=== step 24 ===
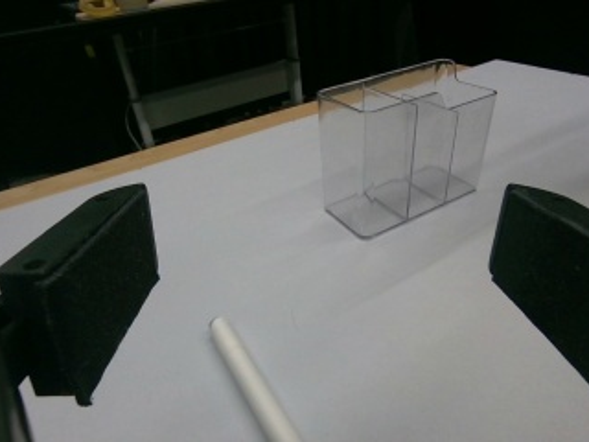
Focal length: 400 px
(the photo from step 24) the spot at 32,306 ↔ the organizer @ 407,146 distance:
26.0 centimeters
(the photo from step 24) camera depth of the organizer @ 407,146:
28.2 centimeters
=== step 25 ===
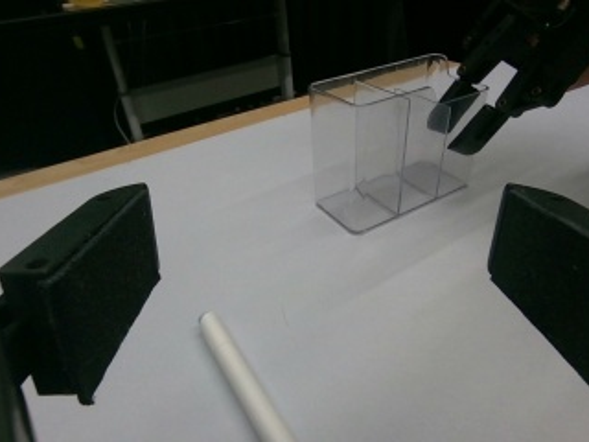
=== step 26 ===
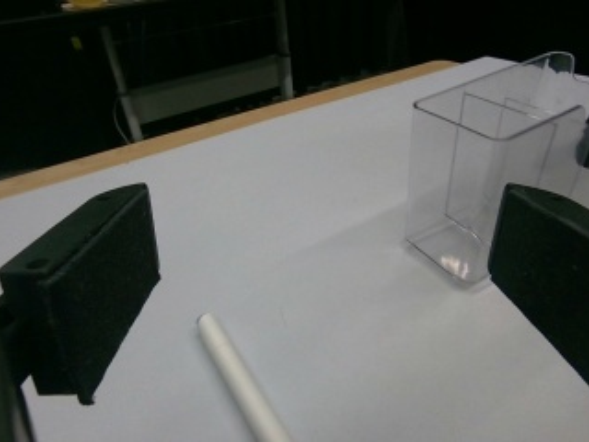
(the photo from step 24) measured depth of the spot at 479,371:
20.9 centimeters
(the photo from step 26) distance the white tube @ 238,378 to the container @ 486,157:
17.1 centimeters
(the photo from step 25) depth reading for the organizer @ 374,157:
27.9 centimeters
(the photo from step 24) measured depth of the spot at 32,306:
6.2 centimeters
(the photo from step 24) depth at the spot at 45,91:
171.7 centimeters
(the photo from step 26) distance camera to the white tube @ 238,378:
20.4 centimeters
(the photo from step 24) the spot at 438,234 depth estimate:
30.6 centimeters
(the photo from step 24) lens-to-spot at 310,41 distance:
248.9 centimeters
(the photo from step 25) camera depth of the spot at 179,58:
213.2 centimeters
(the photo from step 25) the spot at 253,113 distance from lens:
60.1 centimeters
